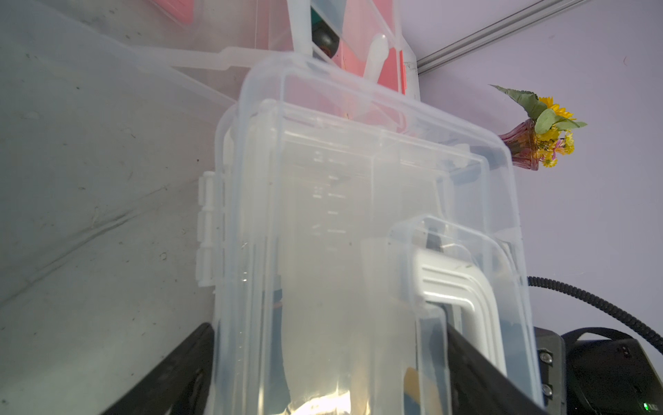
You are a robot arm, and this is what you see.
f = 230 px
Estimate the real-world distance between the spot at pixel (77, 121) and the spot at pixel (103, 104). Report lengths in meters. 0.014
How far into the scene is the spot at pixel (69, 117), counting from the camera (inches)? 4.3
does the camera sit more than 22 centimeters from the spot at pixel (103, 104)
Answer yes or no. No.
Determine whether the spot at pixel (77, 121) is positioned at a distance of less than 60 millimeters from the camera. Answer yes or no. No.
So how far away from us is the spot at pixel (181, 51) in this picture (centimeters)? 14.7
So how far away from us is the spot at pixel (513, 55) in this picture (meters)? 0.597
